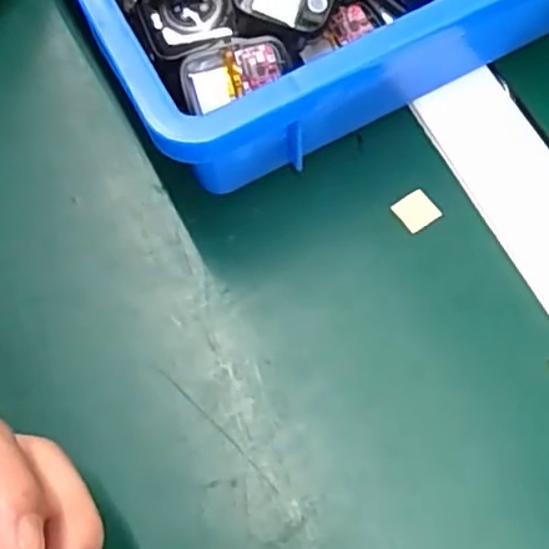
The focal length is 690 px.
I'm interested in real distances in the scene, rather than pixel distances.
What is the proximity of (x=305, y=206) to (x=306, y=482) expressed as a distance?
116 millimetres

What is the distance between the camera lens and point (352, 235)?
0.293 m

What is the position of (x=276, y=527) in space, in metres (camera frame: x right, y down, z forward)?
(0.001, 0.091, 0.244)

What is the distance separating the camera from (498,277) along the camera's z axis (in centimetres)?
27.9

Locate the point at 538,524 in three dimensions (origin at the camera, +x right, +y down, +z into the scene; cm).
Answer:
(9.4, 8.9, 23.8)

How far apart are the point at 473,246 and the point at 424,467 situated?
9.4cm

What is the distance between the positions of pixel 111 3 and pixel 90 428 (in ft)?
0.509

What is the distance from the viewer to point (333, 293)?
283 mm

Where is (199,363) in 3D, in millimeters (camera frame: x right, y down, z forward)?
(-29, 35, 270)

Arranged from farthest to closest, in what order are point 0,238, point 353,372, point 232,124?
point 0,238, point 353,372, point 232,124

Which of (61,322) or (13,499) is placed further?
(61,322)

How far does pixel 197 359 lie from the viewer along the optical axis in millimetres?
271

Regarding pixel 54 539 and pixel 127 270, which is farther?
pixel 127 270

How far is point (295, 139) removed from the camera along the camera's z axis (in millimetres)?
277

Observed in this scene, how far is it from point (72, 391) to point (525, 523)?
0.175 m

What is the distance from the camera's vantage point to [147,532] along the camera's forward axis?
246 mm

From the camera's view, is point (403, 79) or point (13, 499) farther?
point (403, 79)

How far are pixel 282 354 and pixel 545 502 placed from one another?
0.111m

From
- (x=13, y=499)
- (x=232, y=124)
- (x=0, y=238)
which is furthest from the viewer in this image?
(x=0, y=238)

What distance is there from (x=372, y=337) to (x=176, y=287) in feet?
0.268

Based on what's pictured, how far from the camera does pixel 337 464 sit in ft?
0.825

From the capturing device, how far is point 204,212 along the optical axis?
0.978 feet

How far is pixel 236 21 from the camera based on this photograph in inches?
10.70
